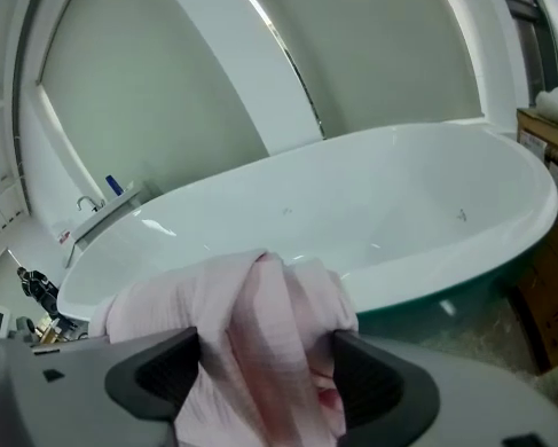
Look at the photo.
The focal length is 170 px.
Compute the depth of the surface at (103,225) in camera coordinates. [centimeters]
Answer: 64.9 centimeters or so.
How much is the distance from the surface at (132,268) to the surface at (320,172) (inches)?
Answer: Straight line: 34.7 inches.
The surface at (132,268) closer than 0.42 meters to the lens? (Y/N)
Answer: N.
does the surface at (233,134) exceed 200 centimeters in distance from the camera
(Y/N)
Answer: N.
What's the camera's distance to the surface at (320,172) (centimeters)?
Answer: About 63.0 centimeters from the camera.
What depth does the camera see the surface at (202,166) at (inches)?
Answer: 35.6 inches, roughly.
